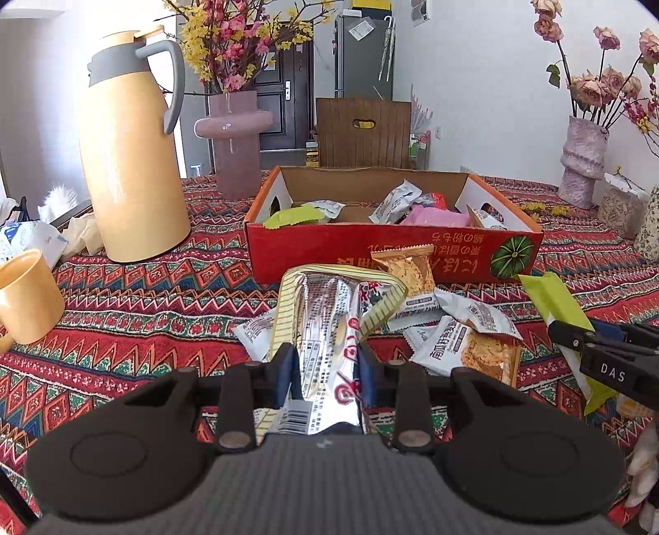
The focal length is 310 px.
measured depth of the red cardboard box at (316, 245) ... 289 millimeters
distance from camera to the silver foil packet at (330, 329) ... 155 millimeters
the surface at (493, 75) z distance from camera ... 1063 millimeters
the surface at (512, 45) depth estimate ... 846 millimeters
